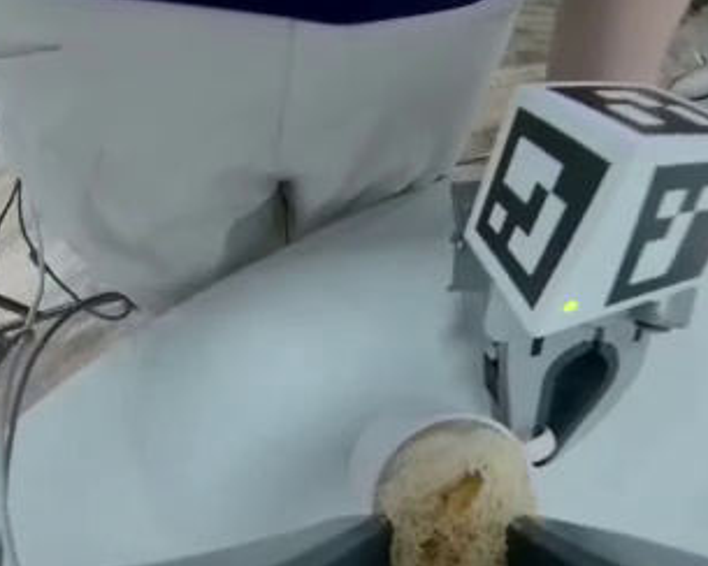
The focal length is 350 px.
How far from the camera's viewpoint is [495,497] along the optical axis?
3.43 inches

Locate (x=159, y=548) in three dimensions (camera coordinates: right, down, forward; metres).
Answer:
(-0.142, 0.168, 0.190)

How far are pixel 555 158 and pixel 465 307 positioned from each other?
189mm

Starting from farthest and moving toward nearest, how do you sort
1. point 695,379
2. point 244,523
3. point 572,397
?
point 695,379, point 244,523, point 572,397

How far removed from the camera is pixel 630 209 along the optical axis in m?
0.072

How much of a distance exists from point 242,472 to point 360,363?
0.109 metres

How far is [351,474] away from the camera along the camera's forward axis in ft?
0.707

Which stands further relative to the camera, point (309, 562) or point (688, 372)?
point (688, 372)

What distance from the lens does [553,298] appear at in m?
0.089

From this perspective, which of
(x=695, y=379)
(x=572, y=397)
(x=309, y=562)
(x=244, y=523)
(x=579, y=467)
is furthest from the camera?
(x=695, y=379)

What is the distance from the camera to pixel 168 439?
214mm

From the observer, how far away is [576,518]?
0.733 ft

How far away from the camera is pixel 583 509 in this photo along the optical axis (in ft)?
0.743

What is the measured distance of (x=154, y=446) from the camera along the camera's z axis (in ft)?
0.692

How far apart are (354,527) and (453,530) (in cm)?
3.0

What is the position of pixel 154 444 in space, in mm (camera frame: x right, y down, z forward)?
(-137, 100, 212)

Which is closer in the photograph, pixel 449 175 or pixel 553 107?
pixel 553 107

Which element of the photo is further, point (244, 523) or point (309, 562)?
point (244, 523)

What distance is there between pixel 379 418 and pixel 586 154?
0.672 ft

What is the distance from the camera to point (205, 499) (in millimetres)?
205

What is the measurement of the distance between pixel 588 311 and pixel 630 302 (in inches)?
0.74

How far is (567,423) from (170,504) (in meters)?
0.260

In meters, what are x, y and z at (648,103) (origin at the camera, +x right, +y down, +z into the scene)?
(0.089, -0.064, 0.083)
